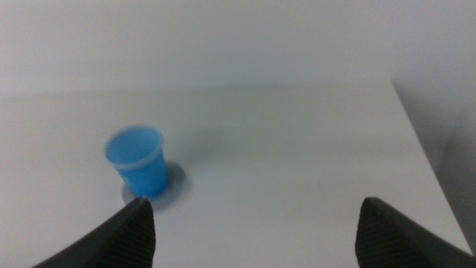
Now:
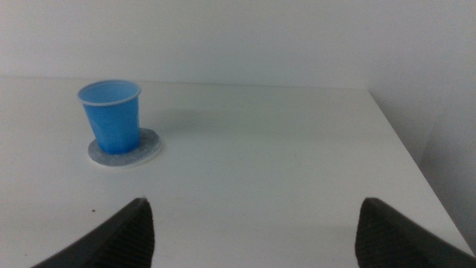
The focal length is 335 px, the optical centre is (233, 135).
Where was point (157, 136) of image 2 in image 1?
[183, 172]
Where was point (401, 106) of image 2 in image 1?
[426, 93]
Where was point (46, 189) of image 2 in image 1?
hidden
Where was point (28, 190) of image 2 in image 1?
hidden
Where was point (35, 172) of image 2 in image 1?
[79, 226]
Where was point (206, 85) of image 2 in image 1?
[223, 92]
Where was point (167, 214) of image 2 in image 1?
[204, 267]
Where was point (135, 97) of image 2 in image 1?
[159, 150]
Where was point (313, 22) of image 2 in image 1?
[329, 23]
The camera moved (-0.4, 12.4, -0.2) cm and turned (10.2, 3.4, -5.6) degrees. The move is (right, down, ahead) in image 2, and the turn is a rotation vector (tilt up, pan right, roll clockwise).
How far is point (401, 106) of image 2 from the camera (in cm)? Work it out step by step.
In image 1: (426, 93)
Lens distortion: small
With the camera's turn undone = (426, 93) rotated by (-10.2, -3.4, 5.6) degrees = (400, 171)
Parallax in y = 171 - 106 = 65 px
Pixels from centre = 171 - 135 = 36 px
Depth = (focal length × move down - pixels from centre × move ahead) / parallax = (335 × 12.4 - 36 × (-0.2)) / 65 = (4154 - (-7.2)) / 65 = 4161.2 / 65 = 64.0 cm
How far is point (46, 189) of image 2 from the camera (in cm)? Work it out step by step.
In image 1: hidden, so can't triangulate
Depth by eye ≈ 36.7 cm
